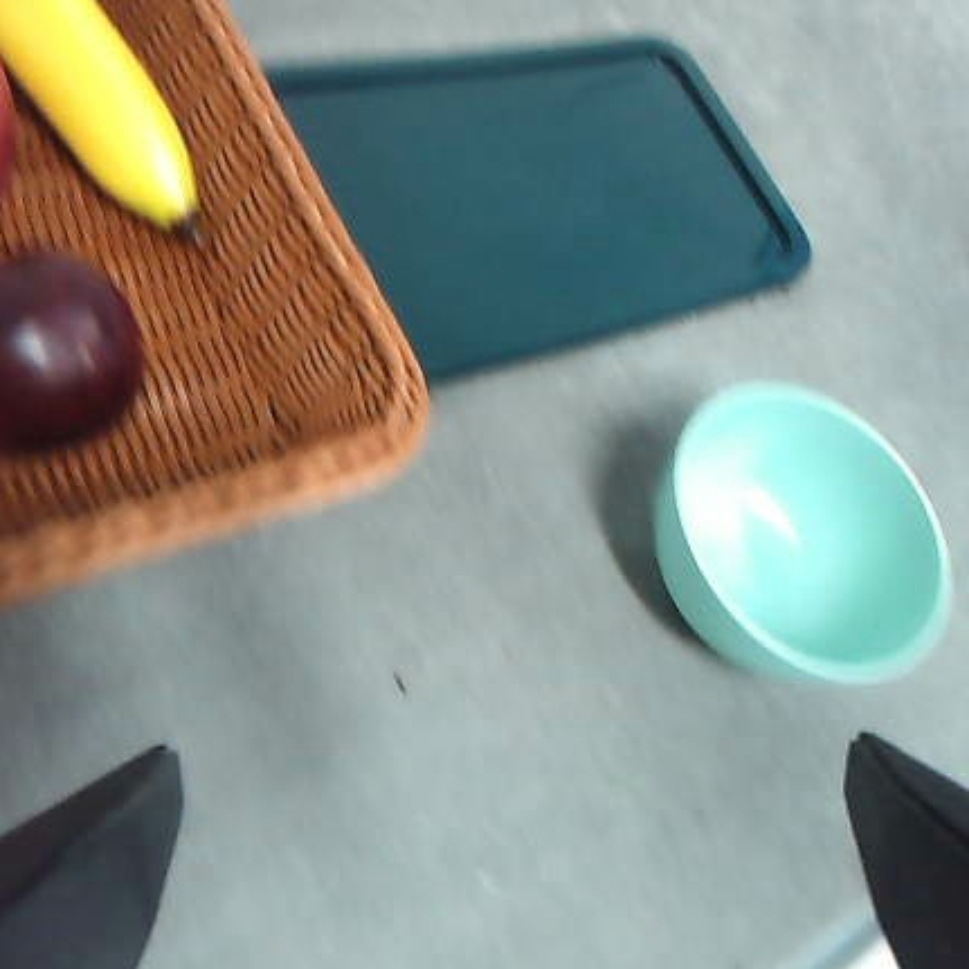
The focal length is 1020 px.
approach-axis distance from the gripper tips to the basket at (284, 392): 26 cm.
the banana at (48, 28) left-right offset from the fingertips: Left 16 cm.
TCP lateral offset to the basket at (284, 392): Left 9 cm.
